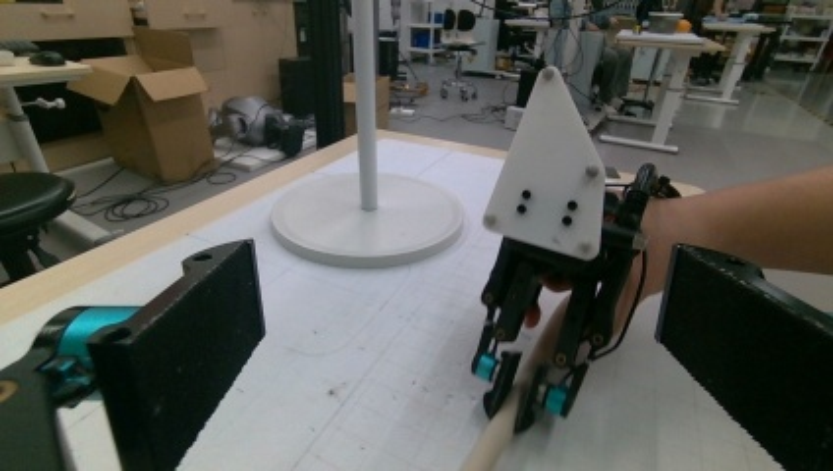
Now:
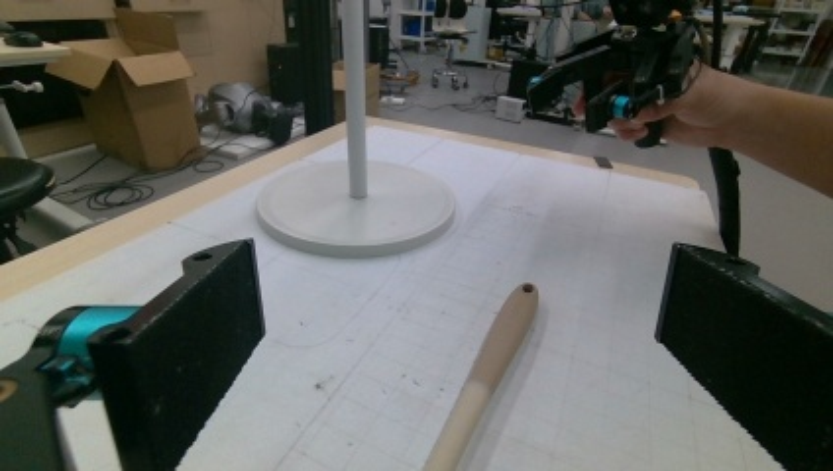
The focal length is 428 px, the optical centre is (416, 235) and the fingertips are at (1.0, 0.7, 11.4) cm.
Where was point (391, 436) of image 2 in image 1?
[403, 441]
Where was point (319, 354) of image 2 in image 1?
[332, 361]
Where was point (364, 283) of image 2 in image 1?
[375, 293]
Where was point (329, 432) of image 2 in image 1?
[342, 437]
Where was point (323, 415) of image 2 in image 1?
[336, 420]
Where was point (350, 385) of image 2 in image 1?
[362, 392]
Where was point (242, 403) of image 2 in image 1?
[259, 408]
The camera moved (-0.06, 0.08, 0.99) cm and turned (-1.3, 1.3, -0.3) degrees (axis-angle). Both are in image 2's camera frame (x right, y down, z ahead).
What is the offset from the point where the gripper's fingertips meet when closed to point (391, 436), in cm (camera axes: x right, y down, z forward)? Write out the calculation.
In image 1: (403, 441)
Lens distortion: small
Corrected for the turn = (403, 441) rotated by (1.3, -1.3, 0.3) degrees = (392, 429)
Disparity in y = 429 - 436 = -7 px, too small to triangulate
Depth ≈ 23.2 cm
Right of the camera = (x - centre x) · depth / focal length = (391 - 416) · 23.2 / 428 = -1.4 cm
Down from the camera = (y - centre y) · depth / focal length = (436 - 235) · 23.2 / 428 = 10.9 cm
Offset = (right, down, depth) - fingertips = (-1.4, 10.9, 23.2) - (1.0, 0.7, 11.4) = (-2.4, 10.2, 11.8) cm
Between the fingers? no
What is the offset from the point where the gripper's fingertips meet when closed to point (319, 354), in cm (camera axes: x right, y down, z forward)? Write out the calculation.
In image 1: (332, 361)
Lens distortion: small
Corrected for the turn = (332, 361) rotated by (1.3, -1.3, 0.3) degrees = (322, 351)
Disparity in x = 322 - 319 = 3 px, too small to triangulate
Depth ≈ 28.0 cm
Right of the camera = (x - centre x) · depth / focal length = (319 - 416) · 28.0 / 428 = -6.3 cm
Down from the camera = (y - centre y) · depth / focal length = (354 - 235) · 28.0 / 428 = 7.8 cm
Offset = (right, down, depth) - fingertips = (-6.3, 7.8, 28.0) - (1.0, 0.7, 11.4) = (-7.3, 7.1, 16.6) cm
Between the fingers? no
